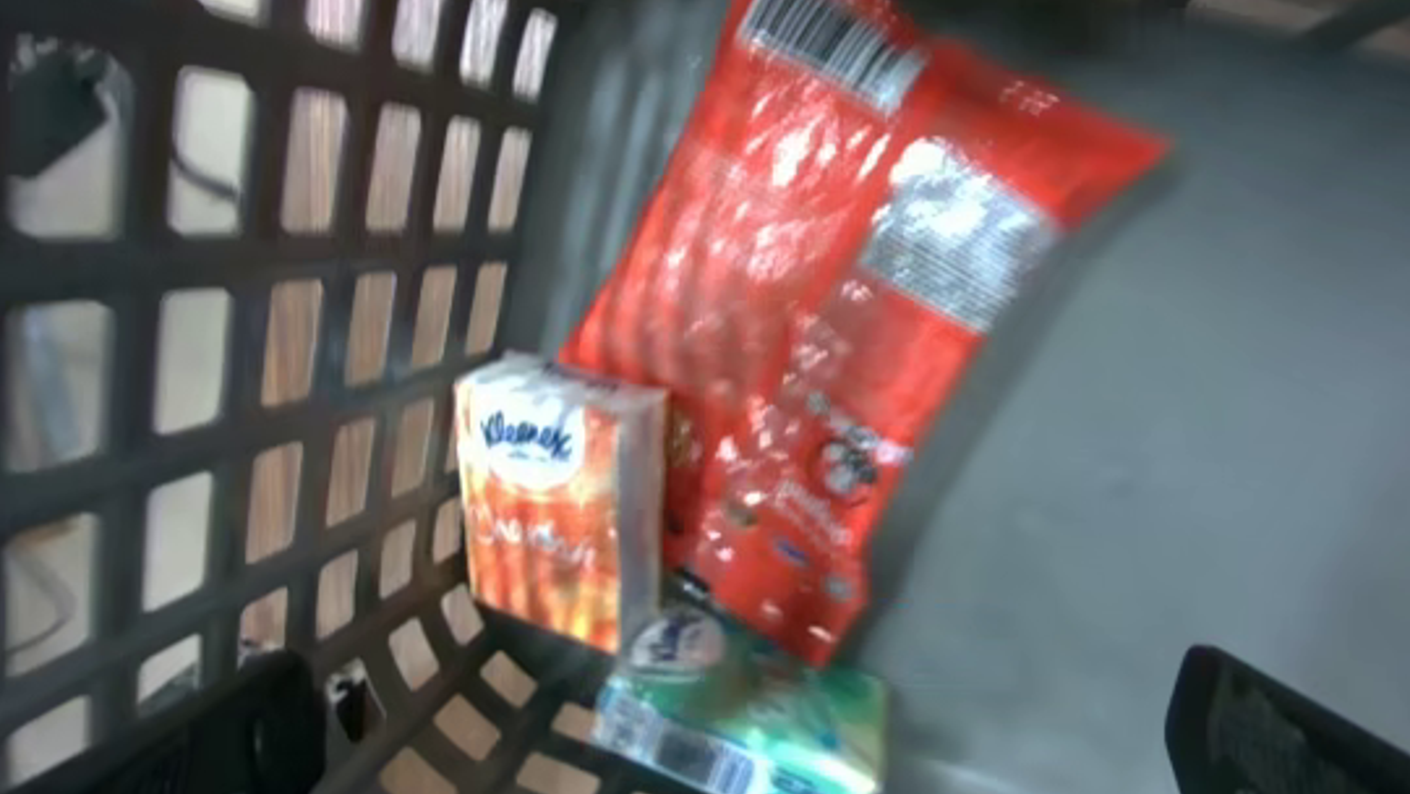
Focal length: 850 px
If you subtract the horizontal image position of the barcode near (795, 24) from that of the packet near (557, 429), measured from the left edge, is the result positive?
no
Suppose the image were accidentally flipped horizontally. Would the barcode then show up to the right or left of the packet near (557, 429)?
left
